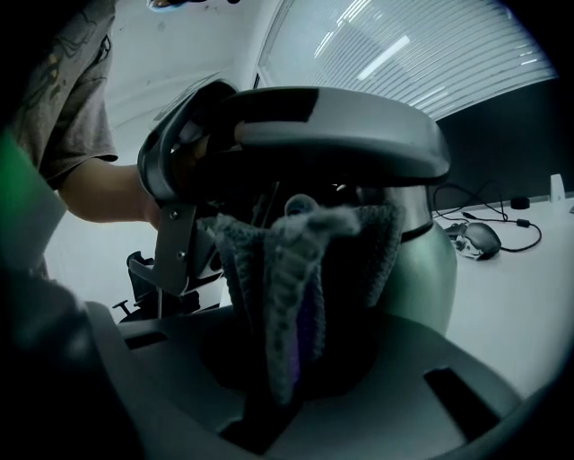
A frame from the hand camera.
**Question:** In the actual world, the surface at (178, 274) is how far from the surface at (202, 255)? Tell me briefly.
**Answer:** The surface at (202, 255) lies at a distance from the surface at (178, 274) of about 0.016 m.

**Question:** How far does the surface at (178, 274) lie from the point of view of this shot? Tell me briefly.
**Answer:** Looking through the camera, the surface at (178, 274) is about 0.054 m away.

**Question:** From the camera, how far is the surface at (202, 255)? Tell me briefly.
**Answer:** The surface at (202, 255) sits 0.060 m from the camera.

